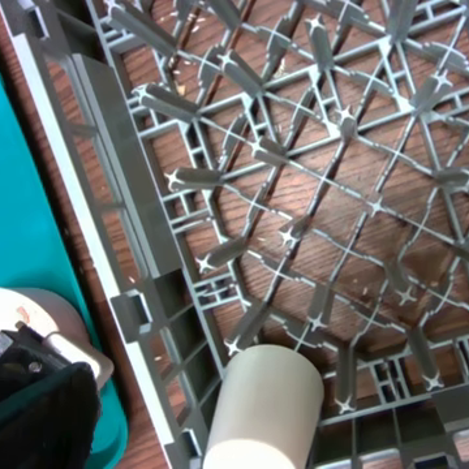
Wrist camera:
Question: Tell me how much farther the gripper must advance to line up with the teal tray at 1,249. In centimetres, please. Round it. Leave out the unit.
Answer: 25

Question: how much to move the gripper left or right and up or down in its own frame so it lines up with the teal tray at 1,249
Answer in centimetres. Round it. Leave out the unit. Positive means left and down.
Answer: +26, +9

